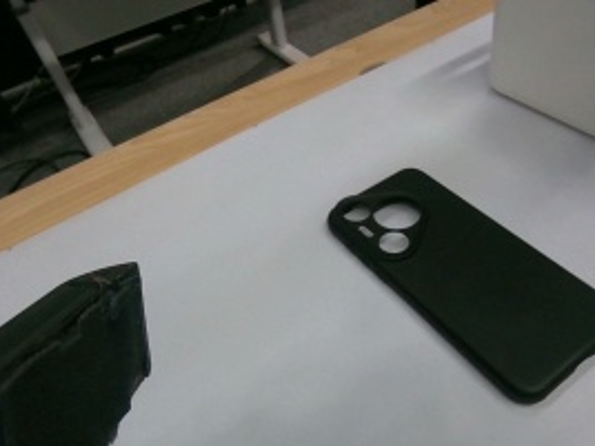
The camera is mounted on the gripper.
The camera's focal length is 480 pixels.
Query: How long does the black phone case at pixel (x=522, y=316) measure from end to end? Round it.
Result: It's about 16 cm long.
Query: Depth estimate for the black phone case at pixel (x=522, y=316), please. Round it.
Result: Close to 24 cm.
